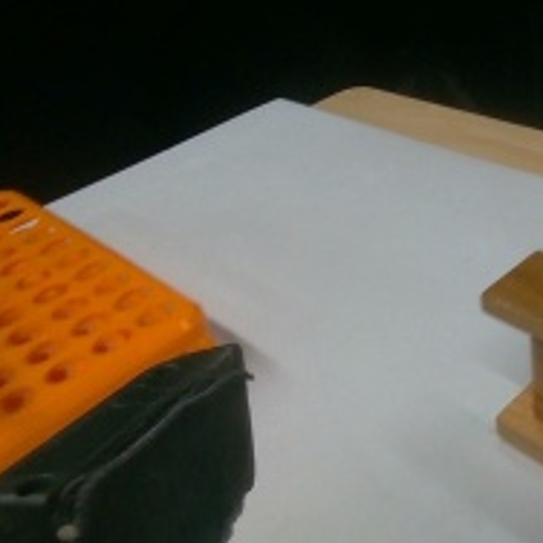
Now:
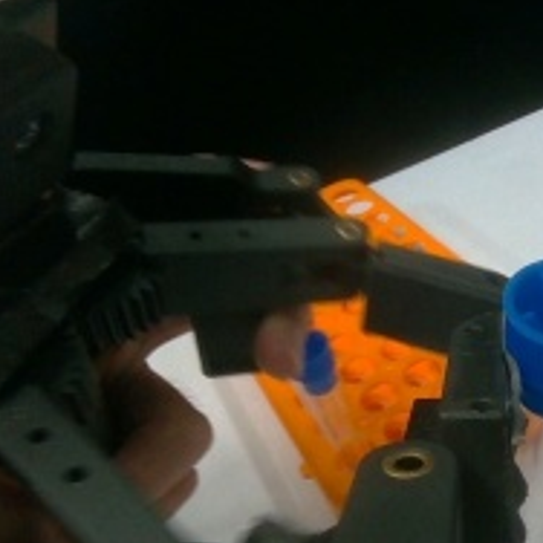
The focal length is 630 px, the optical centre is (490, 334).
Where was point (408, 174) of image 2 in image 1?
[95, 188]
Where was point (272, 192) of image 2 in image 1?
moved
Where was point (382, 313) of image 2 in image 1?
moved
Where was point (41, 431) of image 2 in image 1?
out of view
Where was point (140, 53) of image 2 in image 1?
out of view
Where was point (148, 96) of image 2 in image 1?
out of view
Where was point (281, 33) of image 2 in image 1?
out of view
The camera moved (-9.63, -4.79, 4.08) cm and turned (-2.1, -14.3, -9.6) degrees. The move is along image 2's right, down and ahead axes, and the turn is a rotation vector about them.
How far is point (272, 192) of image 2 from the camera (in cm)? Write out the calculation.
Match in image 1: it moved, so can't triangulate
Estimated depth ~ 15.5 cm
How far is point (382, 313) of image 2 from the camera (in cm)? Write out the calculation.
Match in image 1: it moved, so can't triangulate
Estimated depth ~ 15.1 cm
